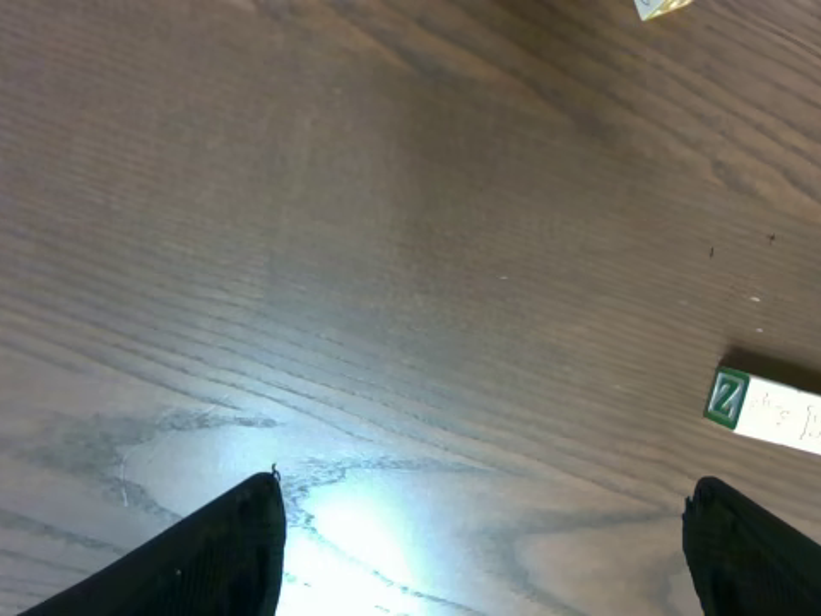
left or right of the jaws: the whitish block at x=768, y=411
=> right
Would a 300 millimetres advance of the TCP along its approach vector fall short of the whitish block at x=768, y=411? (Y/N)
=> N
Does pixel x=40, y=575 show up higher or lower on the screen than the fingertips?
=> lower
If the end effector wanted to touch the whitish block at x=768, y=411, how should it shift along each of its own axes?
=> 144 millimetres to the right, then 98 millimetres down, then 159 millimetres forward
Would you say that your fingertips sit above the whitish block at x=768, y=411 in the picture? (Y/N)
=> N
